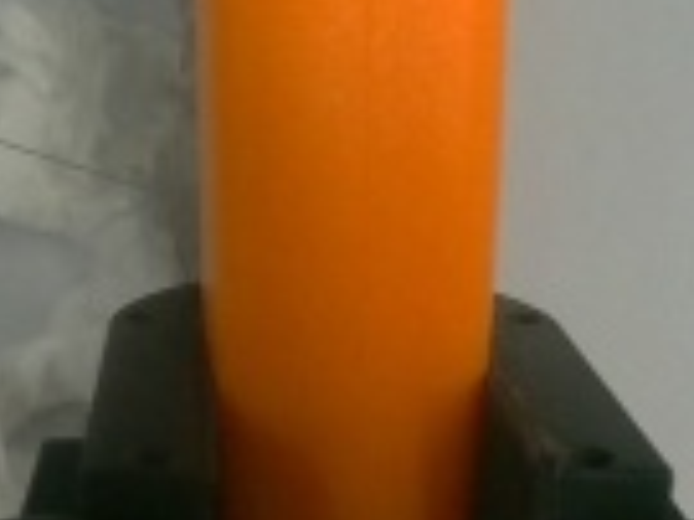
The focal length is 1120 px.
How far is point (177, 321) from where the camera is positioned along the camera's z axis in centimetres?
10.4

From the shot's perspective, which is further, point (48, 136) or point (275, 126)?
point (48, 136)

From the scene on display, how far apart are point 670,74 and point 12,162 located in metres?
0.097

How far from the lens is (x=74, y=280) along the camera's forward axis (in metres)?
0.157

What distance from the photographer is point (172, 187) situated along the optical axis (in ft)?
0.524

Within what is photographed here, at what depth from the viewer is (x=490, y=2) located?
0.085m

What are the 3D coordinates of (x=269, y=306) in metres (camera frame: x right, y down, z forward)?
(-0.006, 0.004, 0.086)

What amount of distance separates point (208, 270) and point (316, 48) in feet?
0.067

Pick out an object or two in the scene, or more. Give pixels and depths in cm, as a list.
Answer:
- orange brush handle [347,90]: 8.2 cm

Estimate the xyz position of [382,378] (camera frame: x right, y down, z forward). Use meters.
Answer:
(0.003, 0.009, 0.086)

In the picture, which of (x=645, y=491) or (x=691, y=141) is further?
(x=691, y=141)

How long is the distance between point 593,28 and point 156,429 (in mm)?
112

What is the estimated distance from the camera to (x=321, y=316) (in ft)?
0.278

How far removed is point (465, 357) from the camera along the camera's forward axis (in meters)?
0.089

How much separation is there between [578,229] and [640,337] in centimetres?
1.8

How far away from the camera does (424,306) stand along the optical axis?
8.6 centimetres

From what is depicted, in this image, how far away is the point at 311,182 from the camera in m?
0.083
